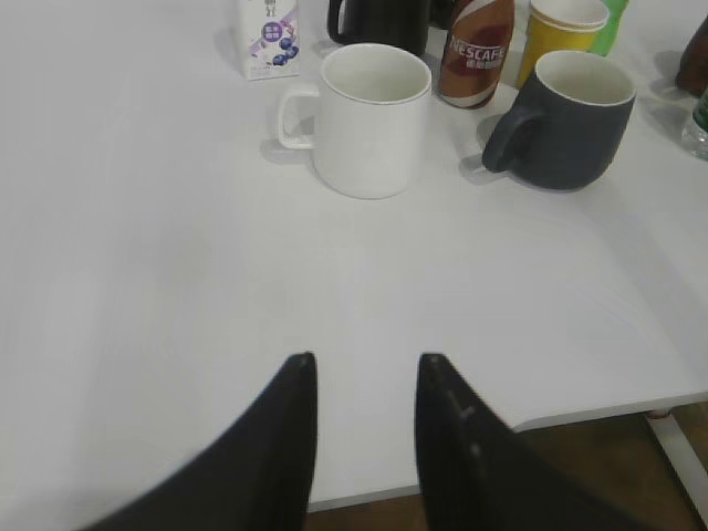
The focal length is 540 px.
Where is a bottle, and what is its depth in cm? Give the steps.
Position in the image: (480, 22)
Opposite edges: (446, 45), (505, 57)
Size in pixels = sqrt((505 - 446)**2 + (57 - 45)**2) = 60 px
Actual size ~ 5.3 cm
Depth = focal length * actual size / size in pixels = 540 * 5.3 / 60 = 47.7 cm
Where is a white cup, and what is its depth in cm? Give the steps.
Position in the image: (357, 85)
Opposite edges: (341, 193), (363, 43)
Size in pixels = sqrt((363 - 341)**2 + (193 - 43)**2) = 152 px
Actual size ~ 11.4 cm
Depth = focal length * actual size / size in pixels = 540 * 11.4 / 152 = 40.5 cm
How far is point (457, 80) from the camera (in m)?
0.497
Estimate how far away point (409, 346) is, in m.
0.334
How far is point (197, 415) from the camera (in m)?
0.296
